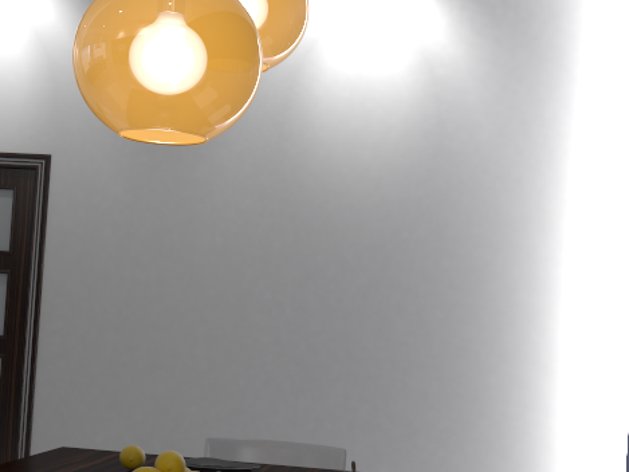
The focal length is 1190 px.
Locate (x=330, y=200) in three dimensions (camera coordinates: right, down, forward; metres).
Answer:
(0.08, -0.18, 6.11)

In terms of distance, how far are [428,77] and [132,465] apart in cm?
348

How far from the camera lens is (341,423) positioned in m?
6.00

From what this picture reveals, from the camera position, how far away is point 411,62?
6.15m

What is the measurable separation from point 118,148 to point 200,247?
68cm

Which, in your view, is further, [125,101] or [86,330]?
[86,330]

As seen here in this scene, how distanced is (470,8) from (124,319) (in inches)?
93.0

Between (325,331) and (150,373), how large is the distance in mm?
930

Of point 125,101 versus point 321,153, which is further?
point 321,153

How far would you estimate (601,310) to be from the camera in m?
5.95

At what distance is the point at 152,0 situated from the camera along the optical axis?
82.7 inches

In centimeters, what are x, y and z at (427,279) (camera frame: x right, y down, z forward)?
(56, 22, 603)

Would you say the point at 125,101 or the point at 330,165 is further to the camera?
the point at 330,165

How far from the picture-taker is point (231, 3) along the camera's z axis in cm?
218

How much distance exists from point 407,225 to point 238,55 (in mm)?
3975

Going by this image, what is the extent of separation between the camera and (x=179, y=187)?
6178 millimetres

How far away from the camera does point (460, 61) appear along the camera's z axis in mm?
6126

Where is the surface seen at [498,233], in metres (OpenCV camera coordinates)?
(0.91, -0.01, 6.03)

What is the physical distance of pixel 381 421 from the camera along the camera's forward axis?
598cm

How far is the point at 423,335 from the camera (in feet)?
19.7

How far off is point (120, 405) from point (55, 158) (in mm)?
1345
